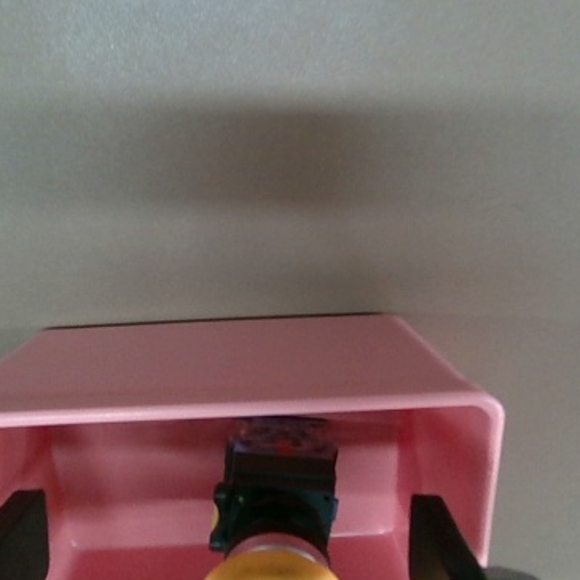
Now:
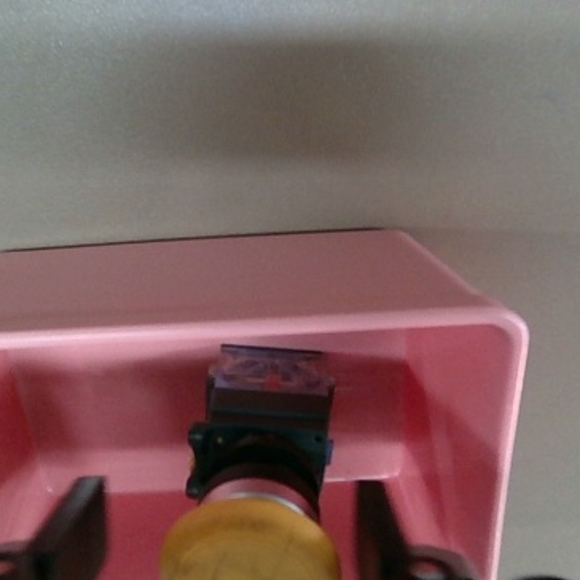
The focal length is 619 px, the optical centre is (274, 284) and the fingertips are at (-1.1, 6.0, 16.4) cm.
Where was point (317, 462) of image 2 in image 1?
[325, 519]
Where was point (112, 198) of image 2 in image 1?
[137, 279]
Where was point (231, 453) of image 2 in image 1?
[251, 511]
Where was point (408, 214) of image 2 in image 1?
[401, 300]
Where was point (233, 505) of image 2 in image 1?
[259, 556]
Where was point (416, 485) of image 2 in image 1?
[408, 539]
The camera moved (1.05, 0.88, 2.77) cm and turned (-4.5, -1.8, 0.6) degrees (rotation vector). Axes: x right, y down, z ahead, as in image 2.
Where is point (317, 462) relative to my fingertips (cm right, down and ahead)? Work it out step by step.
Match in image 1: (325, 519)
Lens distortion: small
With the camera's turn undone = (325, 519) rotated by (4.5, 1.8, -0.6) degrees = (345, 465)
Disparity in x = 345 - 317 = 28 px
Pixels from centre = 345 - 274 = 71 px
Depth = (focal length * move right - pixels from centre * move ahead) / disparity = (619 * 1.05 - 71 * 2.77) / 28 = (649.95 - 196.67) / 28 = 453.28 / 28 = 16.2 cm
Right of the camera = (x - centre x) * depth / focal length = (317 - 274) * 16.2 / 619 = 1.1 cm
Down from the camera = (y - centre y) * depth / focal length = (462 - 284) * 16.2 / 619 = 4.7 cm
Offset = (right, down, depth) - fingertips = (1.1, 4.7, 16.2) - (-1.1, 6.0, 16.4) = (2.2, -1.3, -0.2) cm
If I closed now, would that point be between the fingertips? maybe
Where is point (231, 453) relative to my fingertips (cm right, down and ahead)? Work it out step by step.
Match in image 1: (251, 511)
Lens distortion: small
With the camera's turn undone = (251, 511) rotated by (4.5, 1.8, -0.6) degrees = (273, 457)
Disparity in x = 273 - 231 = 42 px
Pixels from centre = 273 - 274 = -1 px
Depth = (focal length * move right - pixels from centre * move ahead) / disparity = (619 * 1.05 - (-1) * 2.77) / 42 = (649.95 - (-2.77)) / 42 = 652.72 / 42 = 15.5 cm
Right of the camera = (x - centre x) * depth / focal length = (231 - 274) * 15.5 / 619 = -1.1 cm
Down from the camera = (y - centre y) * depth / focal length = (453 - 284) * 15.5 / 619 = 4.2 cm
Offset = (right, down, depth) - fingertips = (-1.1, 4.2, 15.5) - (-1.1, 6.0, 16.4) = (0.0, -1.8, -0.9) cm
If I closed now, would that point be between the fingertips? no
